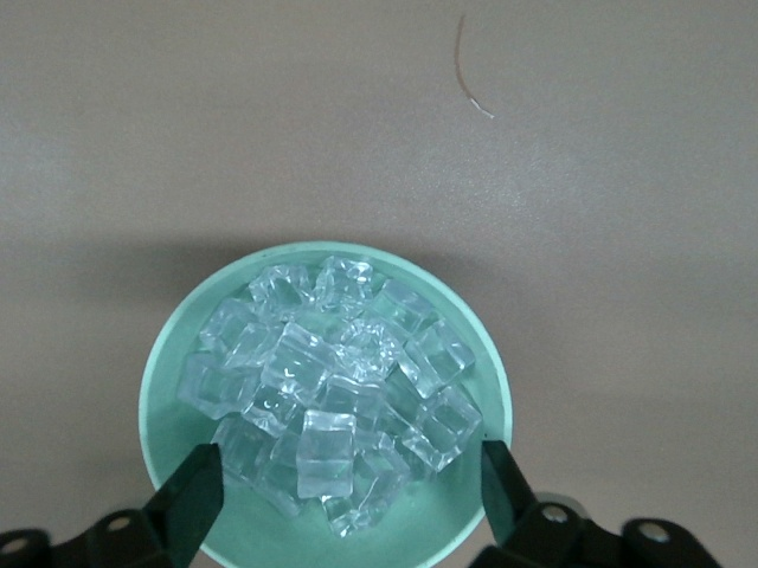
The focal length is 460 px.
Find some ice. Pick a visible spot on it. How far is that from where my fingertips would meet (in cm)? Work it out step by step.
Where the fingertips would meet: pixel (351, 452), depth ~ 16.4 cm
Ice: pixel (325, 449), depth ~ 18.8 cm
Ahead = object depth - fingertip depth = 18.8 - 16.4 = 2.4 cm
Right of the fingertips ~ -1.2 cm
Down from the fingertips ~ 0.7 cm
Straight-line distance = sqrt(ahead**2 + right**2 + down**2) = sqrt(2.4**2 + (-1.2)**2 + 0.7**2) = 2.8 cm
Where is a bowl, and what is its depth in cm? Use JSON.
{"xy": [432, 517], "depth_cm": 17.9}
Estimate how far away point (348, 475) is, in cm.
18.9
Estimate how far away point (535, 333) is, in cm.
21.2
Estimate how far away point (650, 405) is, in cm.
21.5
